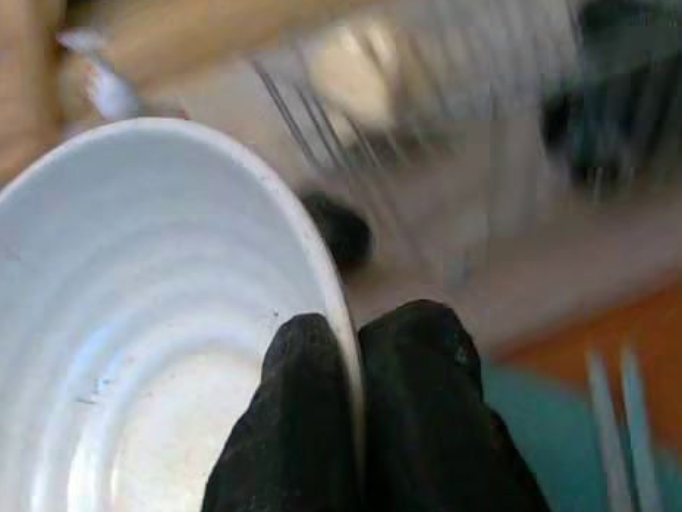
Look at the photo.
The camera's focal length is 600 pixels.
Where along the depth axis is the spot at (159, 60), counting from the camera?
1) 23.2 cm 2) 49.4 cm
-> 2) 49.4 cm
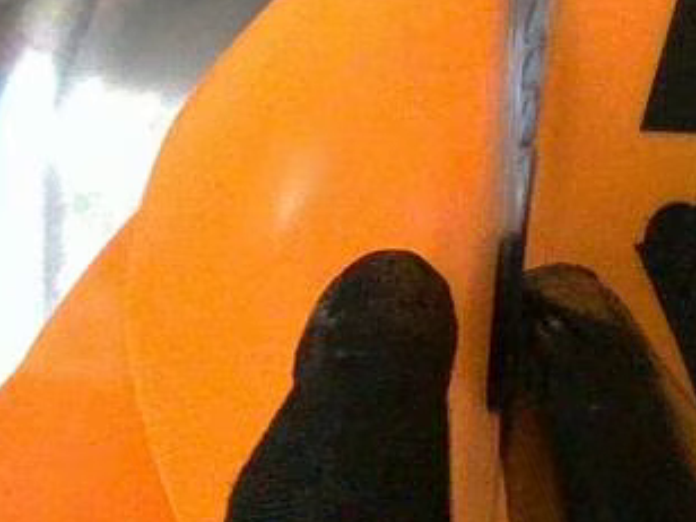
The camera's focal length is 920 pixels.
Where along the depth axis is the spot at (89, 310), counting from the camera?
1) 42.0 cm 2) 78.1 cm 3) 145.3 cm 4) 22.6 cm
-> 4) 22.6 cm
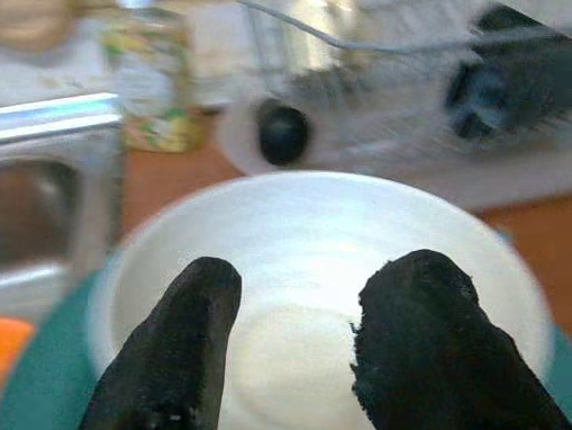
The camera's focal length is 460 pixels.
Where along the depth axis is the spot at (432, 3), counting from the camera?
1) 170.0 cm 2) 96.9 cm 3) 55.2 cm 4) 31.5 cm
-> 3) 55.2 cm
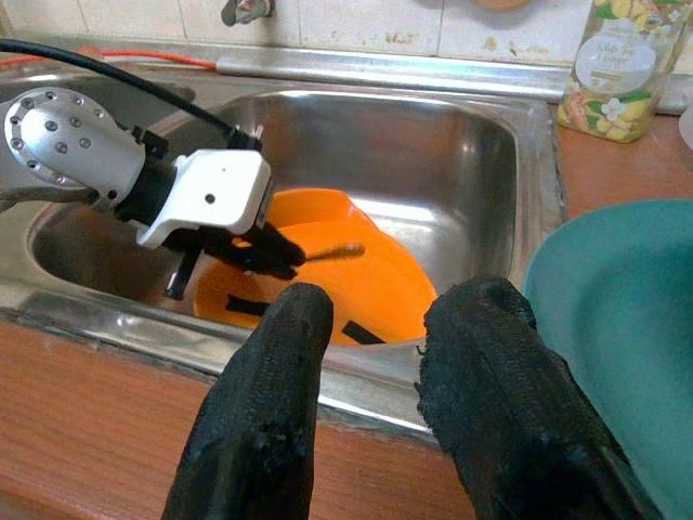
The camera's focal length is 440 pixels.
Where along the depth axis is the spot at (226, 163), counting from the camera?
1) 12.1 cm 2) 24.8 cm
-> 2) 24.8 cm
